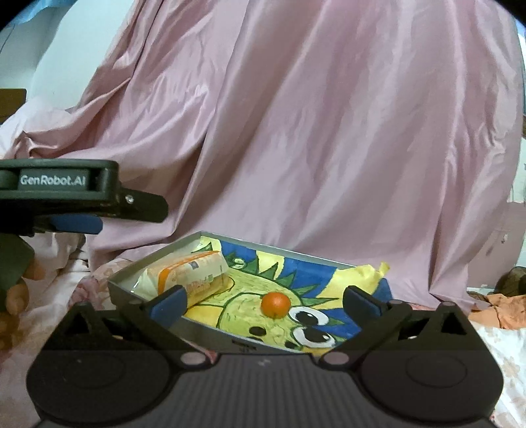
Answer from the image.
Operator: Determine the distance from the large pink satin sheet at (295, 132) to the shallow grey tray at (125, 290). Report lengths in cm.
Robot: 41.4 centimetres
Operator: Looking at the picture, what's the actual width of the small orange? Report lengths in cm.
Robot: 3.9 centimetres
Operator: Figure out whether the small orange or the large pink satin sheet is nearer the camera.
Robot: the small orange
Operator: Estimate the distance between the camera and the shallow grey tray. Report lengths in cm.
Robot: 22.9 centimetres
